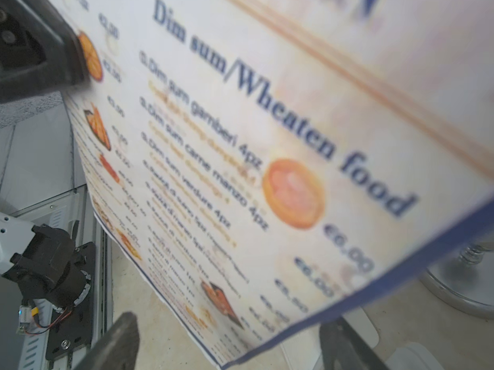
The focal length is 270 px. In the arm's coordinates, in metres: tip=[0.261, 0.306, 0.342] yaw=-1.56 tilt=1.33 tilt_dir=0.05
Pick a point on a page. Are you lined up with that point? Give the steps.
Page: at (342, 69)
Spot straight below the gripper: (242, 340)
Gap right in the image ≈ 0.031 m
Gap up in the image ≈ 0.000 m
Image right, in the arm's axes = (cos(yaw), sin(yaw)) = (cos(-1.56), sin(-1.56)) = (0.011, -1.000)
Image up, in the arm's axes = (-sin(yaw), cos(yaw)) = (1.000, 0.011)
Move = gap right · image right + gap up · image up = 0.031 · (0.011, -1.000) + 0.000 · (1.000, 0.011) = (0.000, -0.031) m
New position = tip + move = (0.261, 0.306) + (0.000, -0.031) = (0.261, 0.275) m
Distance to move = √(0.000² + (-0.031)²) = 0.031 m
Lined up (within 0.02 m)? 0.031 ≥ 0.02, so no
